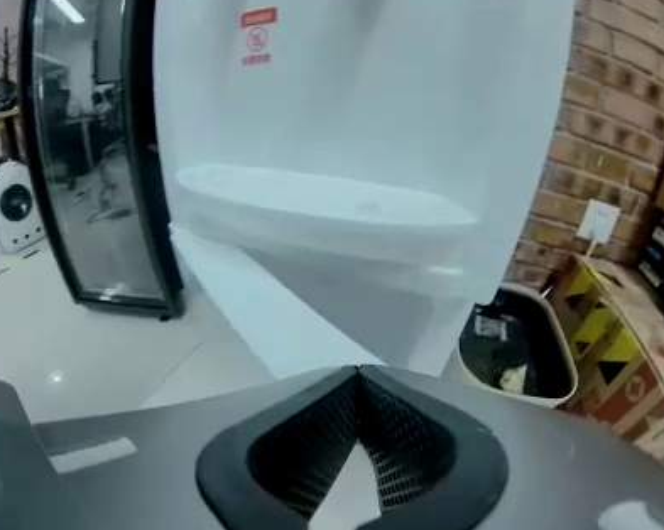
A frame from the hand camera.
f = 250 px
**depth of the spot at 408,262**
around 15.7 centimetres

**depth of the door seen at 257,294**
around 15.7 centimetres

**Along the viewing direction, how far away is the spot at 372,254?**
around 15.7 centimetres

**Quick one: depth of the spot at 333,186?**
around 17.3 centimetres

**Camera-to-spot at 186,151 range?**
around 19.8 centimetres

